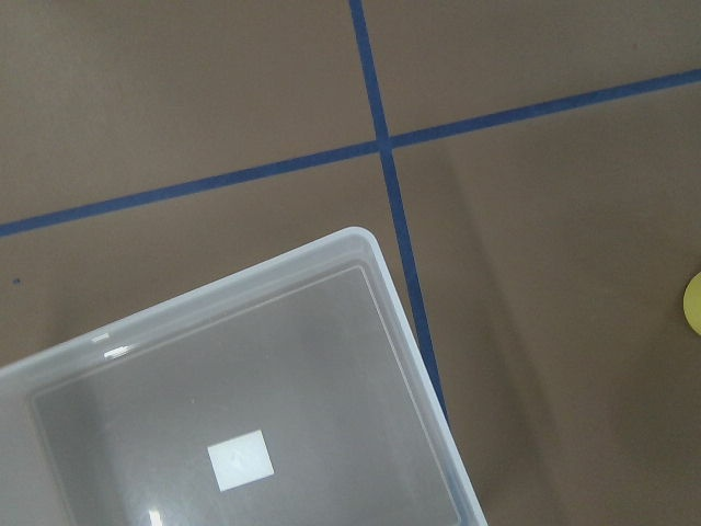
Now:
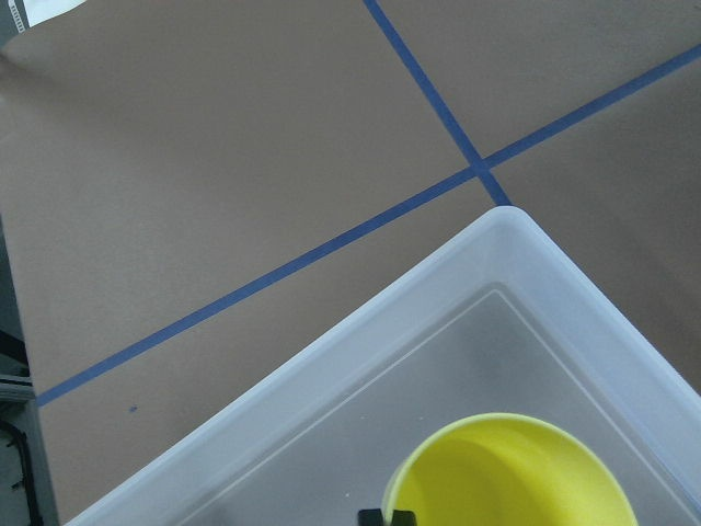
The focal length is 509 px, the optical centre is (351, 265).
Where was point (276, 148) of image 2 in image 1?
[198, 56]
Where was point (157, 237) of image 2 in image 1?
[60, 116]
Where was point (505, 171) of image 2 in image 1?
[403, 155]
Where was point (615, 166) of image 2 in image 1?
[500, 183]
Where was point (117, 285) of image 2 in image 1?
[14, 155]
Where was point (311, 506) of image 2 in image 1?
[160, 400]
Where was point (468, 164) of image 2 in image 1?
[374, 138]
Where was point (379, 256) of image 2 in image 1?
[270, 204]
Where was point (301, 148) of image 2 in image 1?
[224, 65]
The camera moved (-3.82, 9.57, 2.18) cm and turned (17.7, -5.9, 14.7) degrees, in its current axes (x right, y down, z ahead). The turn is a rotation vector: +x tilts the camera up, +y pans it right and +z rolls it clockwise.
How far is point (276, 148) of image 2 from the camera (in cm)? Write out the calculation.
Match in image 1: (198, 56)
Lens distortion: small
Without the rotation = (198, 56) rotated by (-17.7, 5.9, -14.7) degrees = (237, 260)
Disparity in y = 260 - 148 = 112 px
Pixels from centre = 260 - 265 = -5 px
Depth = (focal length * move down - pixels from centre * move ahead) / disparity = (509 * 9.57 - (-5) * 2.18) / 112 = (4871.13 - (-10.9)) / 112 = 4882.03 / 112 = 43.6 cm
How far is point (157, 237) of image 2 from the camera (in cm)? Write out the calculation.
Match in image 1: (60, 116)
Lens distortion: small
Without the rotation = (60, 116) rotated by (-17.7, 5.9, -14.7) degrees = (124, 345)
Disparity in y = 345 - 237 = 108 px
Pixels from centre = 345 - 265 = 80 px
Depth = (focal length * move down - pixels from centre * move ahead) / disparity = (509 * 9.57 - 80 * 2.18) / 108 = (4871.13 - 174.4) / 108 = 4696.73 / 108 = 43.5 cm
